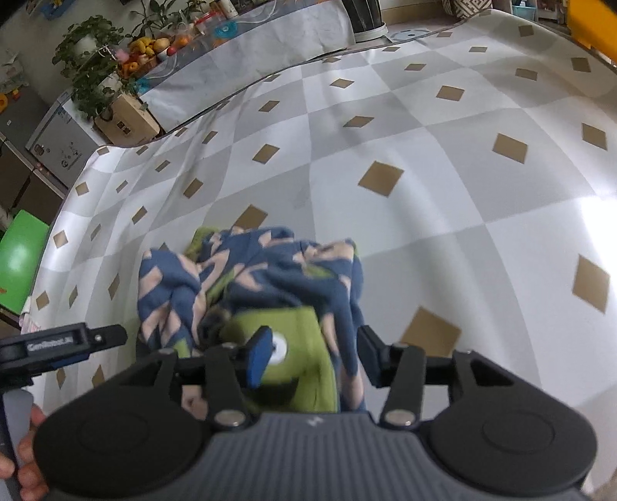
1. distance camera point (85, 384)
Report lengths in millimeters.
371 millimeters
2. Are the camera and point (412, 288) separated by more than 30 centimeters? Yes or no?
no
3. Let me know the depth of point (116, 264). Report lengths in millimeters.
502 millimeters
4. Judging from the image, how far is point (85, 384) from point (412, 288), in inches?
22.2 inches
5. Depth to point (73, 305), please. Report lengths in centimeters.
47.5 centimeters
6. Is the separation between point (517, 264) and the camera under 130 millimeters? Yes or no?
no
